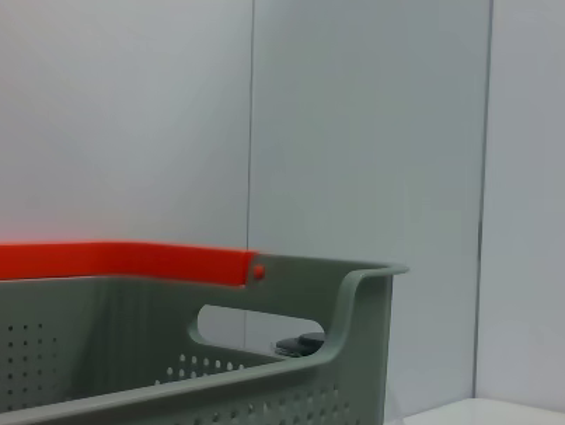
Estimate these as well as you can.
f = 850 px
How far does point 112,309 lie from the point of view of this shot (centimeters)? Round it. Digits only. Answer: 59
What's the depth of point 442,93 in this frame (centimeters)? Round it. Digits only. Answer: 91
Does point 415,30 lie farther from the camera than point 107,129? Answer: Yep
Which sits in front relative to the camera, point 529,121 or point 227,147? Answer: point 227,147
